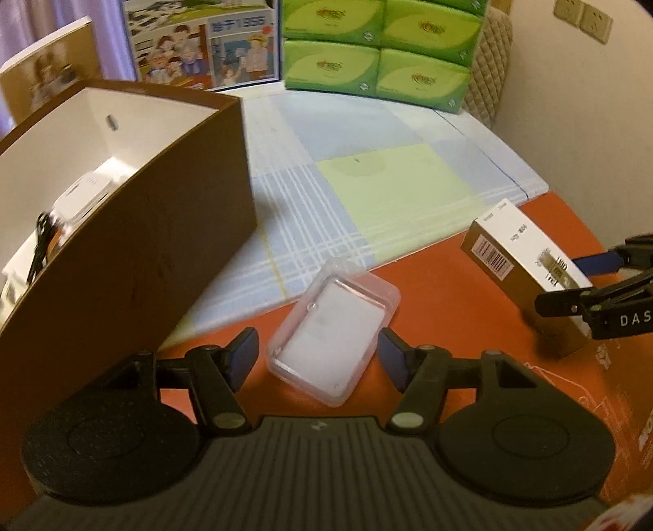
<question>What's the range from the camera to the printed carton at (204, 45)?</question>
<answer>330 mm</answer>
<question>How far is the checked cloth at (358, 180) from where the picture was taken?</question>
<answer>289 mm</answer>
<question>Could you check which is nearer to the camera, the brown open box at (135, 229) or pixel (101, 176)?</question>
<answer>the brown open box at (135, 229)</answer>
